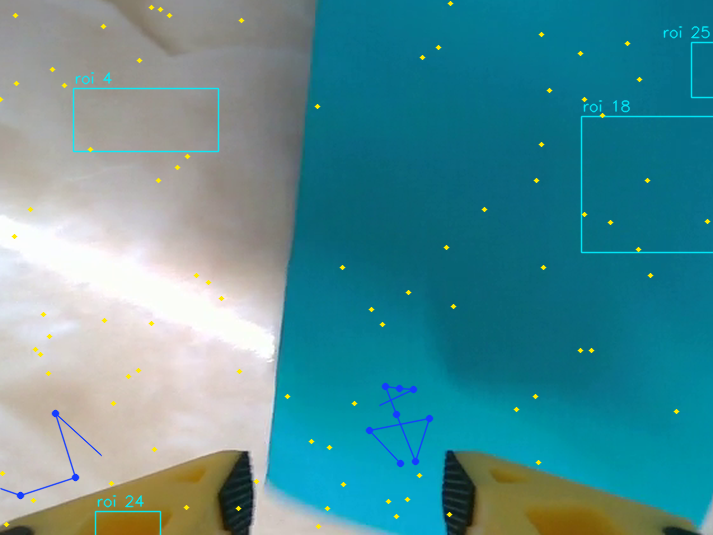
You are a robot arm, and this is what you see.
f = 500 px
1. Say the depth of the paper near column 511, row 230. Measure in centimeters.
13.1 centimeters
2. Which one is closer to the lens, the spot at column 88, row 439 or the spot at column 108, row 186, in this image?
the spot at column 108, row 186
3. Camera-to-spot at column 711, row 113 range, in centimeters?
12.7 centimeters
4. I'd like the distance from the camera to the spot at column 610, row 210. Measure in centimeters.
13.2 centimeters
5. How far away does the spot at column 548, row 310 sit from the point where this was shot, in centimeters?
14.0 centimeters
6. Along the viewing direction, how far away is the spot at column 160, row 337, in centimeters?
13.4 centimeters
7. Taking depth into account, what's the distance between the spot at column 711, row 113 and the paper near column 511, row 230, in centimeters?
5.7 centimeters
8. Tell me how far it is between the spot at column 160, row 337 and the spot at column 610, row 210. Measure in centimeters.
12.4 centimeters
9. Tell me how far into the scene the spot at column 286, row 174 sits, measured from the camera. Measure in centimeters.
12.2 centimeters
